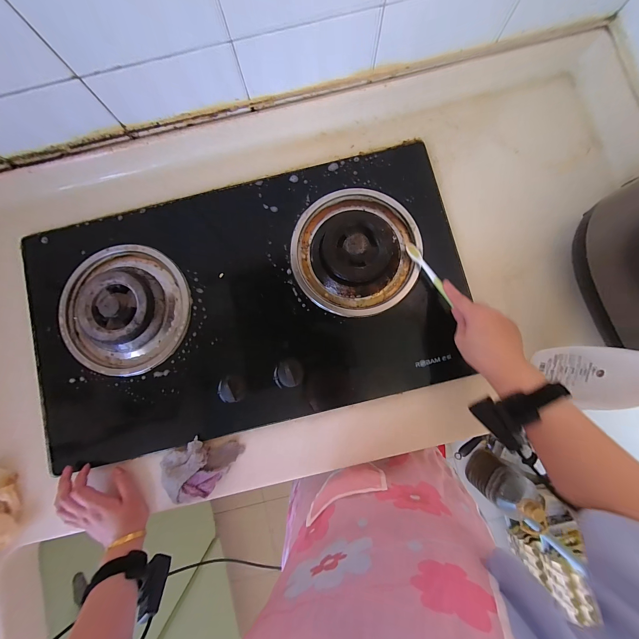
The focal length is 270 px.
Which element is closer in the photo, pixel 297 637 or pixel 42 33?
pixel 297 637

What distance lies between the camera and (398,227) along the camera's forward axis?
18.58 inches

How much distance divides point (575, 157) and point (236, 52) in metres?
0.59

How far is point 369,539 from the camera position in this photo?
0.29 metres

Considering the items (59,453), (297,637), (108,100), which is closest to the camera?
(297,637)

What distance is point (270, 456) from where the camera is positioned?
1.439 feet

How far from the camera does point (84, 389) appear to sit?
46.8cm

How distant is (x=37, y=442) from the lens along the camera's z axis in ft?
1.51

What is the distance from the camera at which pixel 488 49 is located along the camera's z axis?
1.446 ft

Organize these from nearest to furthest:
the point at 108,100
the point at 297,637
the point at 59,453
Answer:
the point at 297,637
the point at 108,100
the point at 59,453

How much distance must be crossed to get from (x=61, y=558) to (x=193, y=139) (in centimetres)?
82.3

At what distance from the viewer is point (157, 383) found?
1.474 ft

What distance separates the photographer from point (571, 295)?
1.434 ft

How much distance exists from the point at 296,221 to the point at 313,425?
1.140ft

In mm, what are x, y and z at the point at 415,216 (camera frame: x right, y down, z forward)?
(166, -179, 467)

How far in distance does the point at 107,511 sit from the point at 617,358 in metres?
0.73

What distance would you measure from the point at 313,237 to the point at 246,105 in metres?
0.24

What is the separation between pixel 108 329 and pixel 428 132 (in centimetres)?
65.9

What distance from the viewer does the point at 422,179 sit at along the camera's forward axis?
0.48 m

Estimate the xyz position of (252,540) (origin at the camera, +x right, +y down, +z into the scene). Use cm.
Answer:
(-31.9, 105.5, 128.3)

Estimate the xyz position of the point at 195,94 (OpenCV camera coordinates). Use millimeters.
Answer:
(-190, -343, 410)

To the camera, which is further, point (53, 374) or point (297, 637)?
point (53, 374)

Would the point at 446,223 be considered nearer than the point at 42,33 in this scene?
No
